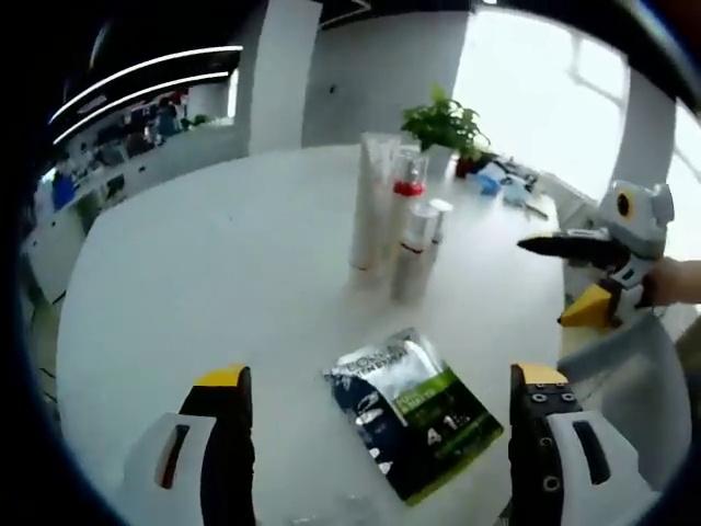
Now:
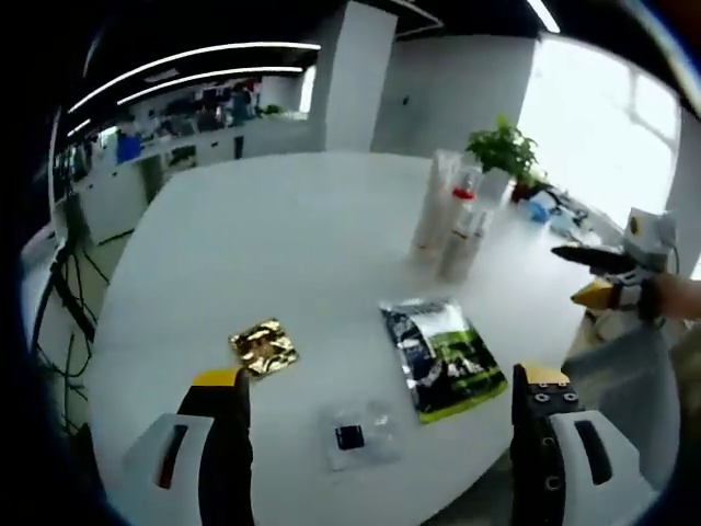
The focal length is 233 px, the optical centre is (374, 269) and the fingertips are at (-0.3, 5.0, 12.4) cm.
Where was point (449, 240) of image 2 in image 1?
[399, 257]
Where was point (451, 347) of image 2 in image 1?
[426, 406]
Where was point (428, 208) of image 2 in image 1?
[365, 217]
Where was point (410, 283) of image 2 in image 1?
[356, 321]
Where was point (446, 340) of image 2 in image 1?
[417, 397]
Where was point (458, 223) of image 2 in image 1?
[407, 232]
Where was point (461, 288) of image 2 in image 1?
[422, 308]
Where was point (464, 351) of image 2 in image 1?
[443, 404]
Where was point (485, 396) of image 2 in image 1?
[478, 449]
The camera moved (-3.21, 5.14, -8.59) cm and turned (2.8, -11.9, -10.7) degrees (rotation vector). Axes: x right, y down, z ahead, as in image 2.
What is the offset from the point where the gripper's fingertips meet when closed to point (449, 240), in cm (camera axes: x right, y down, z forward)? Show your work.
Match in image 1: (399, 257)
Lens distortion: small
With the camera's turn undone = (399, 257) rotated by (-2.8, 11.9, 10.7) degrees = (450, 278)
Disparity in y = 278 - 240 = 38 px
Pixels from centre = 278 - 269 = 9 px
Depth = (focal length * move down - pixels from centre * move ahead) / disparity = (233 * 5.14 - 9 * (-8.59)) / 38 = (1197.62 - (-77.31)) / 38 = 1274.93 / 38 = 33.6 cm
Right of the camera ~ 11.3 cm
Down from the camera ~ -4.4 cm
Offset = (right, down, depth) - fingertips = (11.3, -4.4, 33.6) - (-0.3, 5.0, 12.4) = (11.6, -9.4, 21.2) cm
Would closing now pinch that exact spot? no
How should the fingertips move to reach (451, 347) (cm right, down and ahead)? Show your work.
Match in image 1: (426, 406)
Lens distortion: too large to triangulate
Estimated depth ~ 25.4 cm
Right of the camera ~ 9.1 cm
Down from the camera ~ 9.3 cm
Offset = (right, down, depth) - fingertips = (9.1, 9.3, 25.4) - (-0.3, 5.0, 12.4) = (9.4, 4.3, 13.0) cm
Would closing now pinch that exact spot? no
